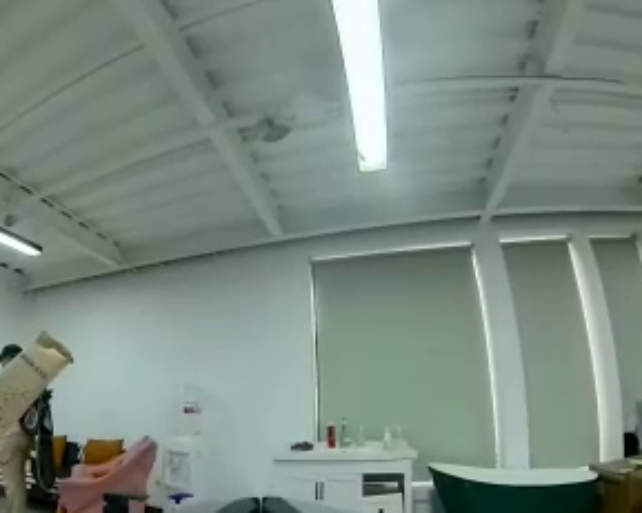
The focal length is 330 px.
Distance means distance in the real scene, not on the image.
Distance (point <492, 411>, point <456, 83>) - 239 cm.
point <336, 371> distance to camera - 278 cm.
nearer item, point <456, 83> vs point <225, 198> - Point <456, 83>.
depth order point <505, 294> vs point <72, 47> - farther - Point <505, 294>.
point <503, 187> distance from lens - 257 cm.
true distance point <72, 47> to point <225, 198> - 163 cm.
